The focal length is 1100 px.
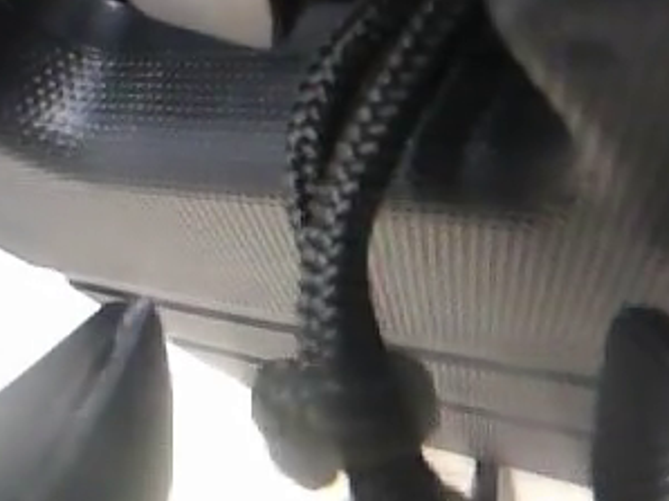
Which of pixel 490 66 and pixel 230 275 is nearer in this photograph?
pixel 490 66

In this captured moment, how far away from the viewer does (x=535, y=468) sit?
11.07 inches

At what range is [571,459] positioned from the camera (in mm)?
255

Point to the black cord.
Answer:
(349,171)

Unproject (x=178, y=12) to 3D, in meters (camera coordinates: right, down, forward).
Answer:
(-0.019, -0.029, 0.133)

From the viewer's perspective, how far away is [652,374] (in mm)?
102

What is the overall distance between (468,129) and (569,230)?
16 millimetres

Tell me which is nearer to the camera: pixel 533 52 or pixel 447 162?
pixel 533 52

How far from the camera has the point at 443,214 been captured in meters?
0.135

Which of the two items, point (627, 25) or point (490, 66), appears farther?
point (490, 66)

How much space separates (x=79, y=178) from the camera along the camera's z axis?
0.592 feet

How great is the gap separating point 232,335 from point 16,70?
104mm

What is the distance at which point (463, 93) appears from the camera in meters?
0.124

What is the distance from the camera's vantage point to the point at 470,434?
26.9cm

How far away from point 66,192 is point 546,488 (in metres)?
0.170

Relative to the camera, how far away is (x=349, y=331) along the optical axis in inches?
4.91

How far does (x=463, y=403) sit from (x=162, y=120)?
0.103 metres

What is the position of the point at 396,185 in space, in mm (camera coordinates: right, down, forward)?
(8, -8, 135)
